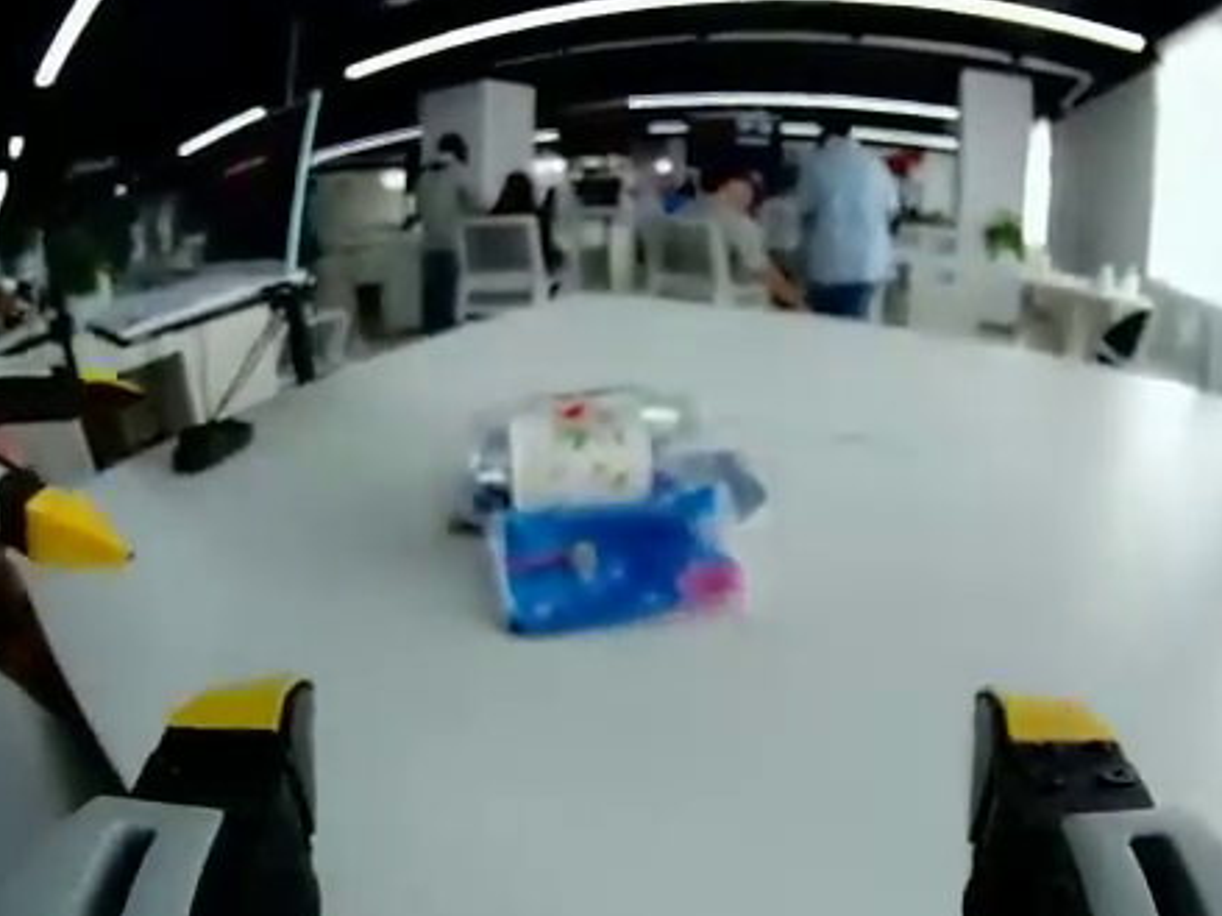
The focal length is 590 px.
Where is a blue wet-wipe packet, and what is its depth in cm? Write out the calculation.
Location: (580, 569)
Edge pixels: (497, 578), (720, 542)
Size in pixels = √((720 - 497)² + (578 - 542)²) = 226 px
True size ≈ 12.8 cm
Distance from the camera = focal length · true size / size in pixels = 590 · 12.8 / 226 = 33.4 cm
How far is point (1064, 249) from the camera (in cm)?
418.8
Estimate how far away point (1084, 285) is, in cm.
251.1
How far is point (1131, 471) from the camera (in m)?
0.458
